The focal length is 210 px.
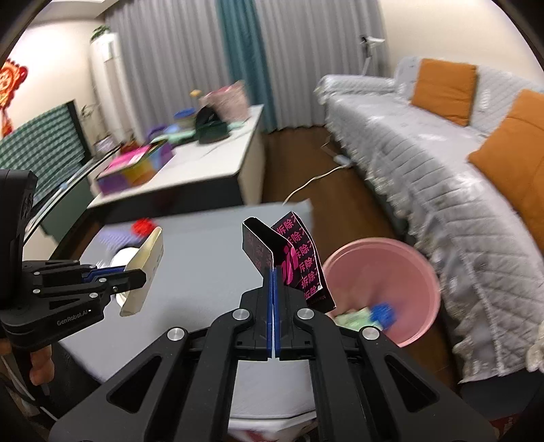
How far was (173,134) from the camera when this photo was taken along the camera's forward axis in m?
0.866

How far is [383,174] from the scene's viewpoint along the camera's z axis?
0.739 meters

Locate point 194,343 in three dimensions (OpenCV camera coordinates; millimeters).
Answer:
(-30, 47, 68)

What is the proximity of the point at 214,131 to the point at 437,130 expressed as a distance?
2.971ft

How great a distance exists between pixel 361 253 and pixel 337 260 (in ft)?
0.214

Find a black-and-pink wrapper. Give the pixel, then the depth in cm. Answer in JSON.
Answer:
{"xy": [299, 269], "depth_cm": 12.6}

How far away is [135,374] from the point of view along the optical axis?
43mm

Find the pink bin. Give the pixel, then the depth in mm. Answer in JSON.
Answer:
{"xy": [384, 289], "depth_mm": 471}

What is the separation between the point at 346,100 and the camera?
117.4cm

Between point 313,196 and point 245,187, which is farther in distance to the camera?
point 313,196

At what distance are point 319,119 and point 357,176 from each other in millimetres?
1233

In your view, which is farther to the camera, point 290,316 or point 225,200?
point 225,200

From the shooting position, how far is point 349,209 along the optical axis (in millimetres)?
949

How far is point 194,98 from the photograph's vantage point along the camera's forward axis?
6.121ft

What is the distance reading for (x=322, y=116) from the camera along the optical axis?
203.4cm

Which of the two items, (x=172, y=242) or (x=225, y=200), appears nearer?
(x=172, y=242)

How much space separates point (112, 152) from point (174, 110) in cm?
87.5

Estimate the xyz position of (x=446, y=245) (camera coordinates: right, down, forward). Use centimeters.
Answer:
(44.8, 5.6, 39.6)

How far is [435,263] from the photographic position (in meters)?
0.442
